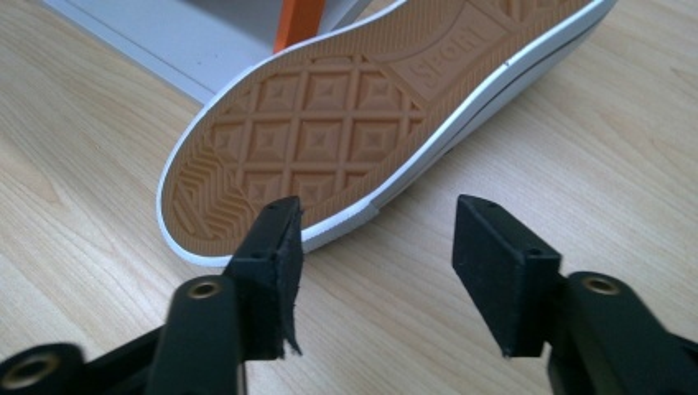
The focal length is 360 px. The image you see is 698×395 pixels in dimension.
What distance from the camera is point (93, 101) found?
0.767 ft

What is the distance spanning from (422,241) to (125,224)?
0.555ft

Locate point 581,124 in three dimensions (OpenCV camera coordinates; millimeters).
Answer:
(141, -44, 214)

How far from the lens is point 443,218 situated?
7.85 inches

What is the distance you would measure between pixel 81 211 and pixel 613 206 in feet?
1.000

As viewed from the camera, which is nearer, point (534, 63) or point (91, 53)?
point (534, 63)

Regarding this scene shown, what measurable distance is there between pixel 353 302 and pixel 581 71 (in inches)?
7.99

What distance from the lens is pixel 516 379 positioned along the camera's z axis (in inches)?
6.79

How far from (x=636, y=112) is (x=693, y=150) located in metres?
0.036

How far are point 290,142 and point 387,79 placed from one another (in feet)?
0.168

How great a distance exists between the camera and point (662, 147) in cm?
20.8

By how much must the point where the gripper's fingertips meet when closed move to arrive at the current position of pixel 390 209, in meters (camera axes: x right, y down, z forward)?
(0.015, 0.001, 0.090)

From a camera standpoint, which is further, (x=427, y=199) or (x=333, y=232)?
(x=427, y=199)

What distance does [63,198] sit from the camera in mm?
212

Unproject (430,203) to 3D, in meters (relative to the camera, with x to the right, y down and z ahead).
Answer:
(0.046, 0.003, 0.203)

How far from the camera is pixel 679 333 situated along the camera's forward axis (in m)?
0.176

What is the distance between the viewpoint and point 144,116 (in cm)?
22.9

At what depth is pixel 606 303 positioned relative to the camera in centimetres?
6.2

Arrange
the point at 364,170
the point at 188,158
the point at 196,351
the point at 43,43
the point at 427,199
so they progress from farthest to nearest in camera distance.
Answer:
the point at 43,43 → the point at 427,199 → the point at 188,158 → the point at 364,170 → the point at 196,351

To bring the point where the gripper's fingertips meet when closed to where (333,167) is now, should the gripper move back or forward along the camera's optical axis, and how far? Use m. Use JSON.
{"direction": "forward", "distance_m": 0.040}

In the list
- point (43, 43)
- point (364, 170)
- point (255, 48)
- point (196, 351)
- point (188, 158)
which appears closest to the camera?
point (196, 351)

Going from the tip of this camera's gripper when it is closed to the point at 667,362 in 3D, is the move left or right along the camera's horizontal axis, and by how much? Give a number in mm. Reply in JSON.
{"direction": "right", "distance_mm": 35}

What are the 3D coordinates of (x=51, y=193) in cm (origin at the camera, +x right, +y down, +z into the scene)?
(-17.9, -0.2, 21.4)

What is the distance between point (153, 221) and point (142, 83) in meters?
0.099

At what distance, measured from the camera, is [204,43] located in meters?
0.233

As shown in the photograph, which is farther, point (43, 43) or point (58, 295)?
point (43, 43)

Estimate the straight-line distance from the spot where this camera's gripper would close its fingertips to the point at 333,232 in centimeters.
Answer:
4.4
